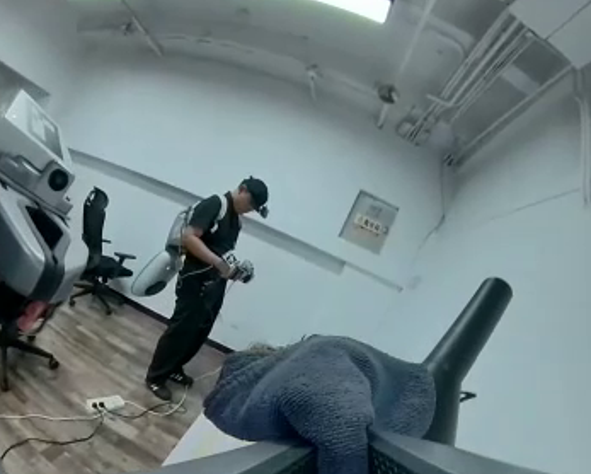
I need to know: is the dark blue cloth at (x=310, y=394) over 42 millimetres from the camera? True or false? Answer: True.
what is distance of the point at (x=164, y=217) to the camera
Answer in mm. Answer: Around 2989 millimetres.
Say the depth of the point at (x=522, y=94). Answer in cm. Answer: Around 159.0 centimetres.
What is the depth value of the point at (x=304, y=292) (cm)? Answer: Around 270.2 centimetres.
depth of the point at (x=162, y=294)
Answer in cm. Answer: Around 293.6 centimetres.
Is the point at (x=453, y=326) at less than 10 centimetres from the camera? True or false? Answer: False.
